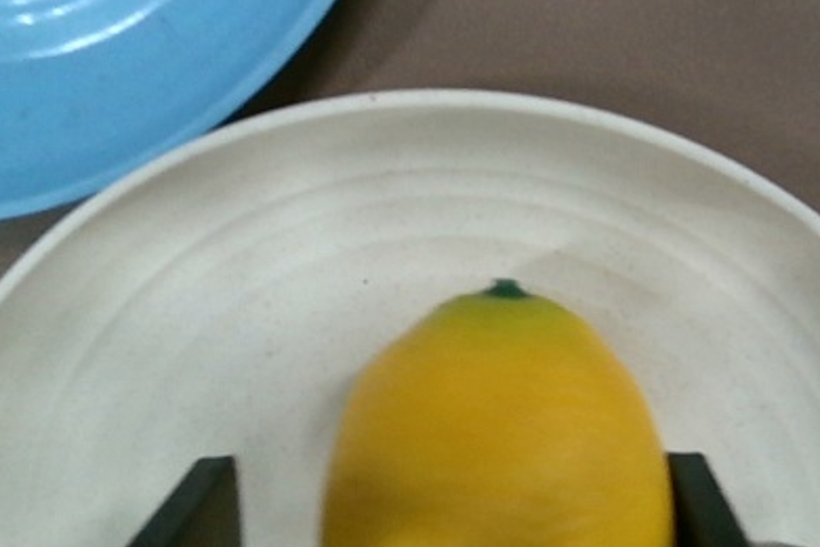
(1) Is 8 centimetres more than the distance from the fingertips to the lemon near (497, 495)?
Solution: Yes
